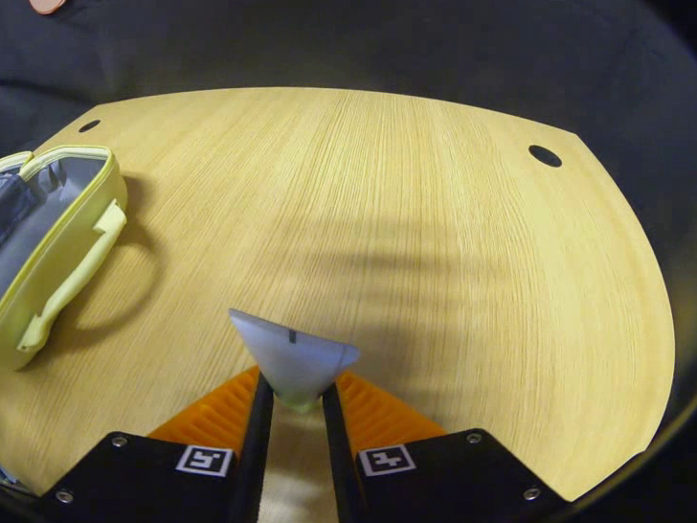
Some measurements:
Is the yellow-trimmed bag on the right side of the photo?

No, it's on the left.

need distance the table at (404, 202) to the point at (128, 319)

approximately 28.5 cm

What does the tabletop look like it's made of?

It looks like light wood or a wood-grain laminate.

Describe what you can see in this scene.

A gripper with black and orange fingers is holding a pale, whitish object over a light wood-grain tabletop. An open bag with yellow trim and a handle sits at the left edge. The area beyond the tabletop is dark.

